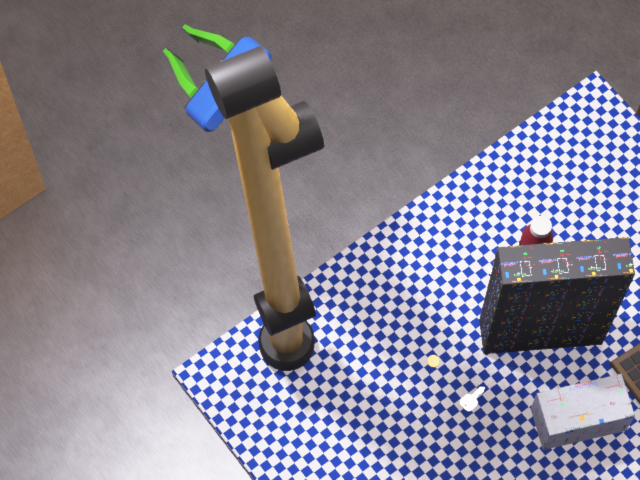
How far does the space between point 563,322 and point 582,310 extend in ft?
0.165

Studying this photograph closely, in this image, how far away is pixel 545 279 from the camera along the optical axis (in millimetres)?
2322

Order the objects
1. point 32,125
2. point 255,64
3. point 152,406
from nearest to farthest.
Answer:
point 255,64, point 152,406, point 32,125

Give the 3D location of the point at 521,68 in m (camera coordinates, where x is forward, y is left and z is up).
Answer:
(3.545, -0.416, 0.354)

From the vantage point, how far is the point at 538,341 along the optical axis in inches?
100.66

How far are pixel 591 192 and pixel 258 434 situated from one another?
0.650m

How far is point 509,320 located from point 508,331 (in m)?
0.048

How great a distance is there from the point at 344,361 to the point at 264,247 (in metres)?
0.388

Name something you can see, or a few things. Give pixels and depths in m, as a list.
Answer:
- key (471,399): 2.562 m

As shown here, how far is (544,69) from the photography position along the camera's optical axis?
3.544 m

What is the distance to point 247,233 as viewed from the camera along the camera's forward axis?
3.403 metres

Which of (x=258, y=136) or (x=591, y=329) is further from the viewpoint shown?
(x=591, y=329)

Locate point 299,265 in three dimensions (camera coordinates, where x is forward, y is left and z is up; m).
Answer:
(3.377, 0.040, -0.050)

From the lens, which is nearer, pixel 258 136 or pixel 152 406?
pixel 258 136

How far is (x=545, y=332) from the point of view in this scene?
2521 millimetres

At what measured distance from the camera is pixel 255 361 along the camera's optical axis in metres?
2.587

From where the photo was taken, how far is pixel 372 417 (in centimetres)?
255.4

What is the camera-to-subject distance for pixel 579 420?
8.106 feet
